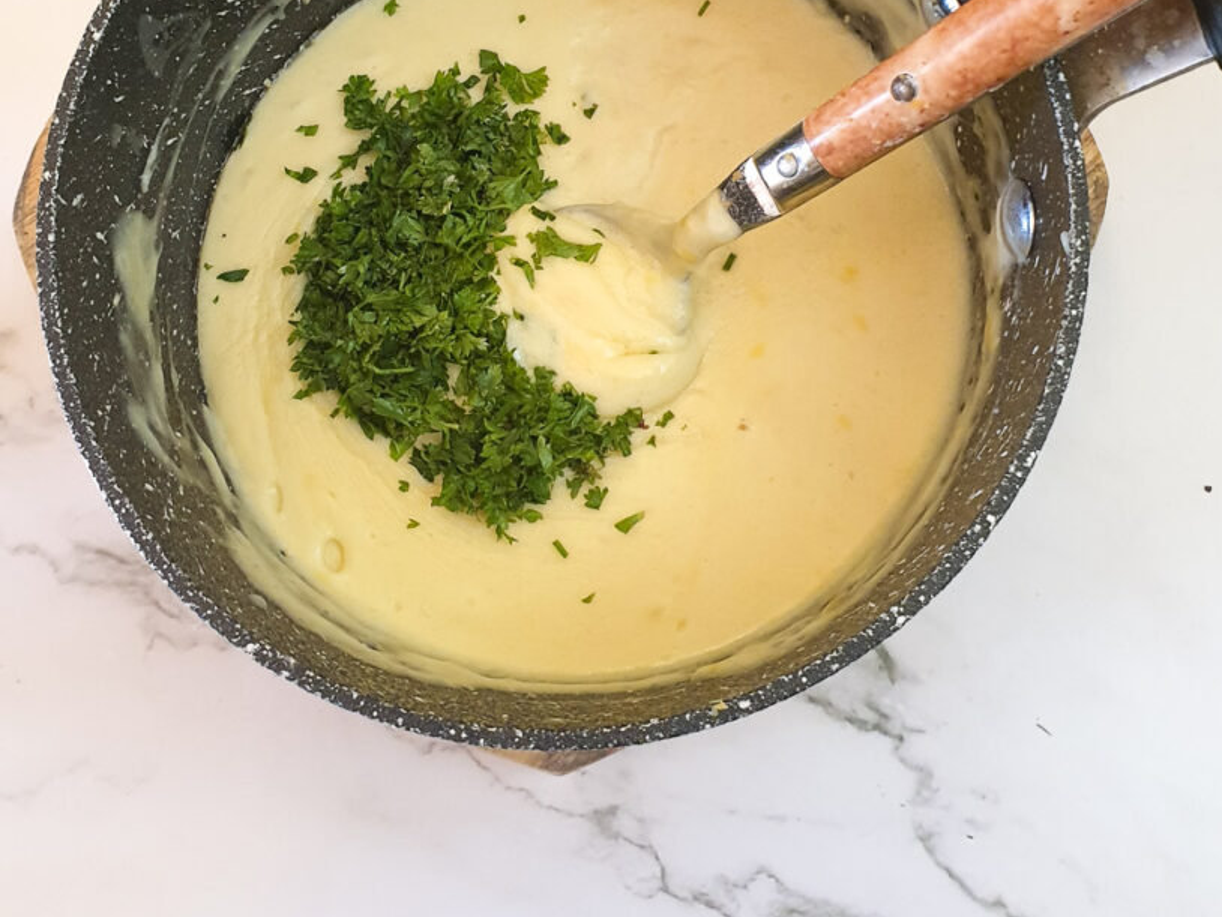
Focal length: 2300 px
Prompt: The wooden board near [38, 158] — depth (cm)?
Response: Maybe 43.9 cm.

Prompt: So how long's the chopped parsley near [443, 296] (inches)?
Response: I'd put the chopped parsley near [443, 296] at 3.6 in.

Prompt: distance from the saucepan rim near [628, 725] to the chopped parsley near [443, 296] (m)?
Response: Roughly 0.100 m.

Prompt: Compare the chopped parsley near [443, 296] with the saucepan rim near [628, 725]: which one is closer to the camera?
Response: The saucepan rim is closer.

